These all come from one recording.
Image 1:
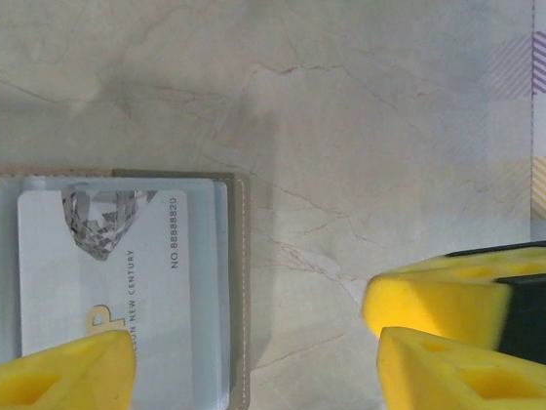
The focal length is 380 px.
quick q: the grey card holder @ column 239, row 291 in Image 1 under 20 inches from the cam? Yes.
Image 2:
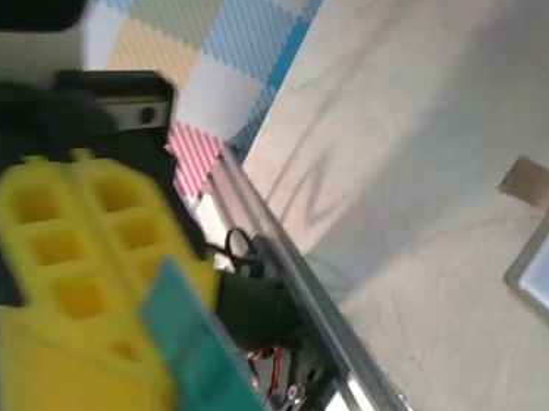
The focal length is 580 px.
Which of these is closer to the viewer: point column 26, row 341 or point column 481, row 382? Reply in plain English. Point column 26, row 341 is closer.
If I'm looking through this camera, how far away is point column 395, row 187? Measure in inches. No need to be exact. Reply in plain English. It's roughly 16 inches from the lens.
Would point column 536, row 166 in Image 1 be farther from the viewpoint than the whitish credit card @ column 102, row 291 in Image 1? Yes.
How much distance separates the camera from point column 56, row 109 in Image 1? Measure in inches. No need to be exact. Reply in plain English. It's 5 inches away.
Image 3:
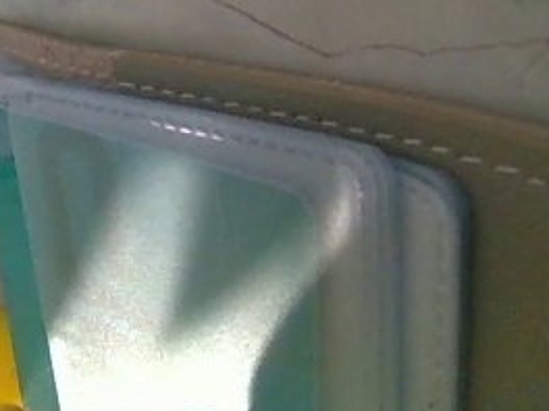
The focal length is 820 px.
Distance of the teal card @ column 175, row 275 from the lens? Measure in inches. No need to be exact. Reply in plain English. The depth is 4 inches.
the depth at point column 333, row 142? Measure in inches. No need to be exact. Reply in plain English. It's 3 inches away.
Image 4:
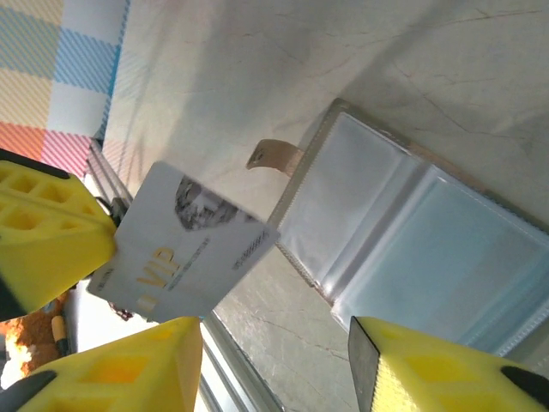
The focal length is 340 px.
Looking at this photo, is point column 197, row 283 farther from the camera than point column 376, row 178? No.
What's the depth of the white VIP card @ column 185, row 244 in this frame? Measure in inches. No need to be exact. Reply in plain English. Depth: 5 inches.
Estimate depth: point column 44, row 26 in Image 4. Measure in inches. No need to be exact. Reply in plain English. Approximately 21 inches.
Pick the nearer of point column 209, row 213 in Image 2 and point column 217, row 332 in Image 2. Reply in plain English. Point column 217, row 332 in Image 2 is nearer the lens.
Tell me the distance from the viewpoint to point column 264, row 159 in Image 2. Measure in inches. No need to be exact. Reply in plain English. I'd say 25 inches.
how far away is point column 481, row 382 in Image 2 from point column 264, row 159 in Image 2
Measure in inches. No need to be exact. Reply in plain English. ~15 inches
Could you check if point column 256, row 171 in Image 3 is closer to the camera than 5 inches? Yes.
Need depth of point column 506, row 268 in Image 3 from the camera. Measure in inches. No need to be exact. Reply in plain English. I'd estimate 3 inches.
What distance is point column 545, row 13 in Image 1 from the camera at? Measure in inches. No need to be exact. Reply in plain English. Somewhere near 22 inches.
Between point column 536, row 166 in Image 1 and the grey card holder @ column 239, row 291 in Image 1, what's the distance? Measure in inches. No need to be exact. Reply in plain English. Just about 22 inches.
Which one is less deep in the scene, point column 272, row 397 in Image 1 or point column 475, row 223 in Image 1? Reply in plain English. Looks like point column 272, row 397 in Image 1.
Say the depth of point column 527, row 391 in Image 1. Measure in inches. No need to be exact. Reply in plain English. Depth: 3 inches.
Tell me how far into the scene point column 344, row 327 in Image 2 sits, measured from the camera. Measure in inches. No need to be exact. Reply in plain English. Its depth is about 16 inches.
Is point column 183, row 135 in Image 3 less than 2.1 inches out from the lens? No.
